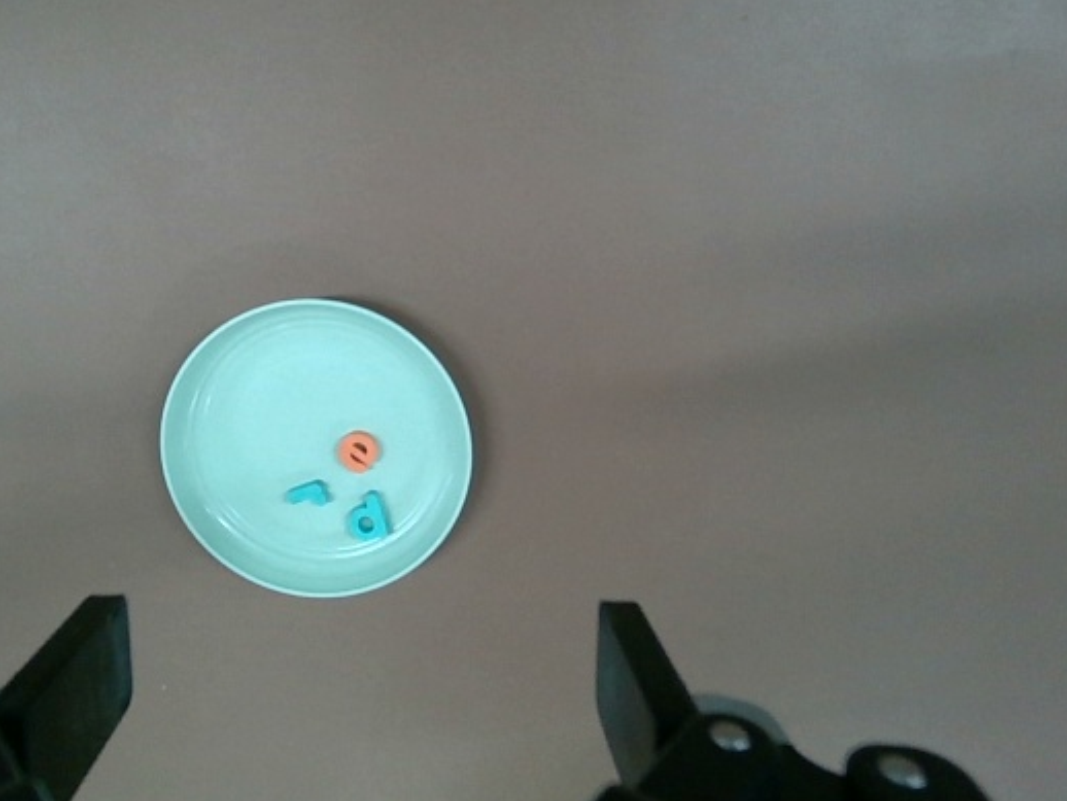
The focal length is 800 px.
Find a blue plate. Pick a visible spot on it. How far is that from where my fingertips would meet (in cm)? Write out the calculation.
Where the fingertips would meet: pixel (370, 618), depth ≈ 16.4 cm
Blue plate: pixel (316, 427), depth ≈ 52.2 cm
Forward = object depth - fingertip depth = 52.2 - 16.4 = 35.8 cm
Right of the fingertips ≈ -5.9 cm
Down from the fingertips ≈ 0.5 cm
Total distance = √(forward² + right² + down²) = √(35.8² + (-5.9)² + 0.5²) = 36.3 cm
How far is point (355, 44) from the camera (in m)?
0.478
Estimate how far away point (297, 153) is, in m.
0.492
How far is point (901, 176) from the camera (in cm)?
47.3
